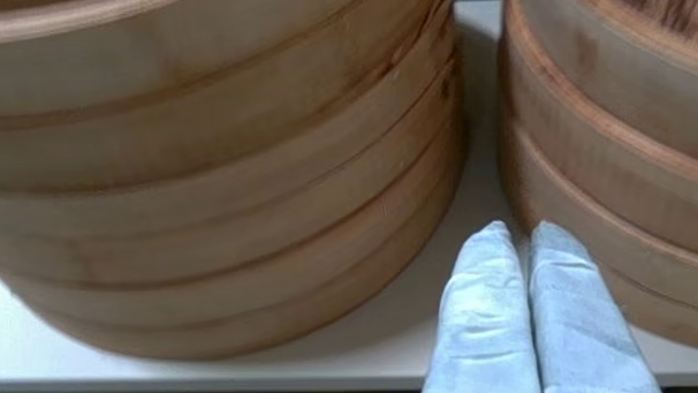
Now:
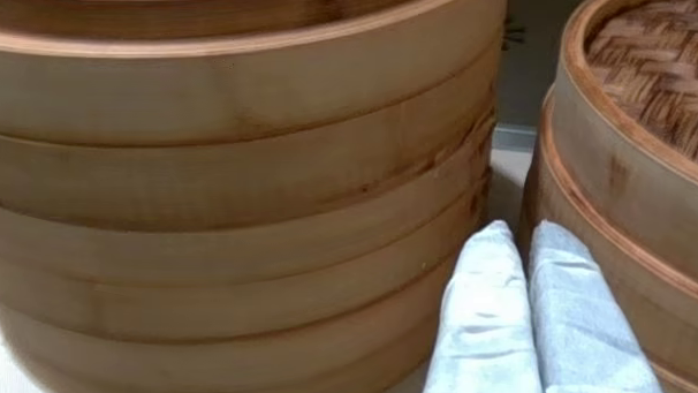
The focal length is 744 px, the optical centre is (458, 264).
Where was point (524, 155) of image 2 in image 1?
[495, 6]
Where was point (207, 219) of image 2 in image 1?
[168, 172]
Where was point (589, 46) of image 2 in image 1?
out of view
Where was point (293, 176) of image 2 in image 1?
[244, 115]
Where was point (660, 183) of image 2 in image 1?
[630, 58]
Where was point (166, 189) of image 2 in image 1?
[118, 151]
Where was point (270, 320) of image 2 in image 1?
[256, 250]
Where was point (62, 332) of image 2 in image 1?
[60, 289]
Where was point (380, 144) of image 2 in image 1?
[329, 62]
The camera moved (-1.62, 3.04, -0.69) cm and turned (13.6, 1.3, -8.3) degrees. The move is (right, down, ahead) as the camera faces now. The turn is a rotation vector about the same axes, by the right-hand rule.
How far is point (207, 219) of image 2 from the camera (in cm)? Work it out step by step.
In image 1: (168, 172)
Lens distortion: small
Corrected for the turn = (168, 172) rotated by (-13.6, -1.3, 8.3) degrees = (154, 306)
Disparity in y = 306 − 219 = 87 px
Pixels from centre = 306 − 264 = 42 px
Depth = (focal length × move down − pixels from centre × move ahead) / disparity = (744 × 3.04 − 42 × (-0.69)) / 87 = (2261.76 − (-28.98)) / 87 = 2290.74 / 87 = 26.3 cm
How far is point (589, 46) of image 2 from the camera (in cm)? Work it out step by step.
In image 1: out of view, so can't triangulate
Depth by eye ≈ 36.2 cm
